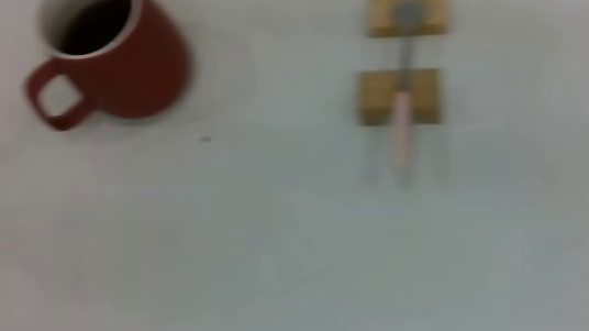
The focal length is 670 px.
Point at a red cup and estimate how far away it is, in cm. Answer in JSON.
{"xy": [137, 75], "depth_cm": 50.2}
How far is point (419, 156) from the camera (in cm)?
51.3
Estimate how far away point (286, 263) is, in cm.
50.1
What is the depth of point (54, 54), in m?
0.476
